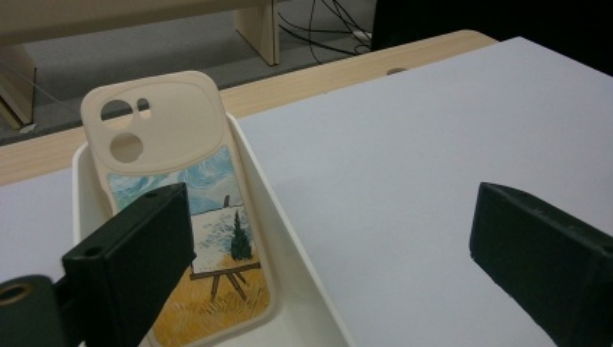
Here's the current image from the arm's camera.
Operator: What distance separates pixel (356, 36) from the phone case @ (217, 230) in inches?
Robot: roughly 79.8 inches
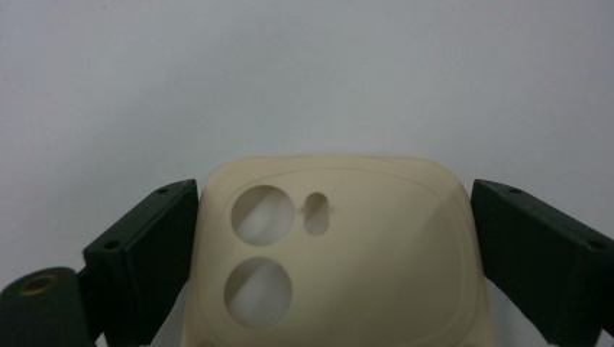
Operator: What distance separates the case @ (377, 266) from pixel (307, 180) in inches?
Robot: roughly 1.2 inches
